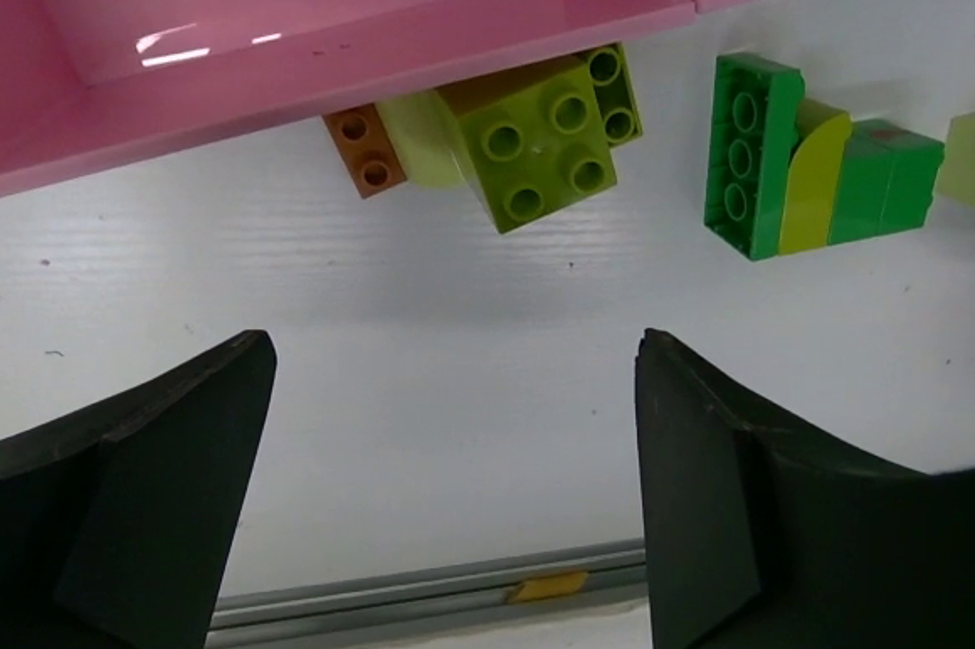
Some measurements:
If the robot turns its camera a little to the right, does the green plastic brick located at x=760, y=91 move toward the middle of the view?
yes
Splitting the photo into two halves along a vertical line through the gripper, is the green plastic brick located at x=760, y=91 found in the left or right part?
right
